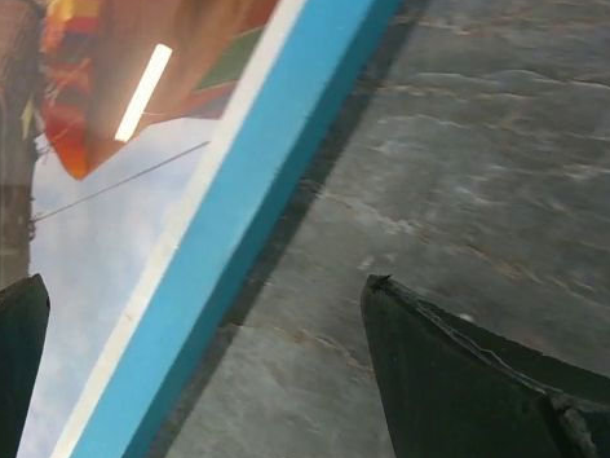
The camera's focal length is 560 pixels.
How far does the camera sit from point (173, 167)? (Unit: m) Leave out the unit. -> 0.197
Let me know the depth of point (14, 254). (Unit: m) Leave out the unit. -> 0.229
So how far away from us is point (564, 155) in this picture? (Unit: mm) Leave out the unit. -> 165
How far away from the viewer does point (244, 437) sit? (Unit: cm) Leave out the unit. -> 20.2
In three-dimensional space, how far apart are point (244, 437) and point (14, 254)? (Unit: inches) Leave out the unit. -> 5.0
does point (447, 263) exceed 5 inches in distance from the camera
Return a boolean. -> true
